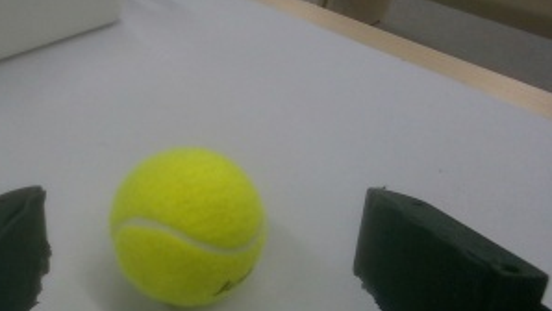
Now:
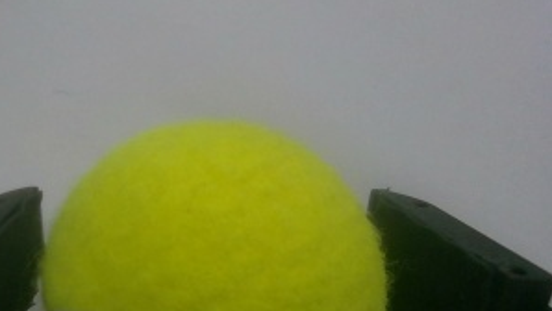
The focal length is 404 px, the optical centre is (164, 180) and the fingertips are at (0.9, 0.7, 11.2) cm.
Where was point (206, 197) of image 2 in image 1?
[183, 169]
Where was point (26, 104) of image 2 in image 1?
[78, 147]
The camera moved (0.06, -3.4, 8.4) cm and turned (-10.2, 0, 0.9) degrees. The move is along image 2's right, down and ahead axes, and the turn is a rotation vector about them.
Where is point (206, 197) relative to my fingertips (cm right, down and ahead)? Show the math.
Match in image 1: (183, 169)
Lens distortion: small
Without the rotation = (183, 169) rotated by (10.2, 0, -0.9) degrees = (183, 96)
Parallax in y = 96 − 197 = -101 px
Pixels from centre = 96 − 180 = -84 px
Depth = (focal length × move down − pixels from centre × move ahead) / parallax = (404 × (-3.4) − (-84) × 8.4) / (-101) = (-1373.6 − (-705.6)) / (-101) = -668 / (-101) = 6.6 cm
Right of the camera = (x − centre x) × depth / focal length = (206 − 164) × 6.6 / 404 = 0.7 cm
Down from the camera = (y − centre y) × depth / focal length = (197 − 180) × 6.6 / 404 = 0.3 cm
From the fingertips = (right, down, depth) − fingertips = (0.7, 0.3, 6.6) − (0.9, 0.7, 11.2) = (-0.2, -0.4, -4.6) cm
Between the fingers? no
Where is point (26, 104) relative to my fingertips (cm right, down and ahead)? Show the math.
Match in image 1: (78, 147)
Lens distortion: small
Without the rotation = (78, 147) rotated by (10.2, 0, -0.9) degrees = (74, 74)
Parallax in x = 74 − 26 = 48 px
Pixels from centre = 74 − 164 = -90 px
Depth = (focal length × move right − pixels from centre × move ahead) / parallax = (404 × 0.06 − (-90) × 8.4) / 48 = (24.24 − (-756)) / 48 = 780.24 / 48 = 16.3 cm
Right of the camera = (x − centre x) × depth / focal length = (26 − 164) × 16.3 / 404 = -5.6 cm
Down from the camera = (y − centre y) × depth / focal length = (104 − 180) × 16.3 / 404 = -3.1 cm
From the fingertips = (right, down, depth) − fingertips = (-5.6, -3.1, 16.3) − (0.9, 0.7, 11.2) = (-6.5, -3.8, 5.1) cm
Between the fingers? no
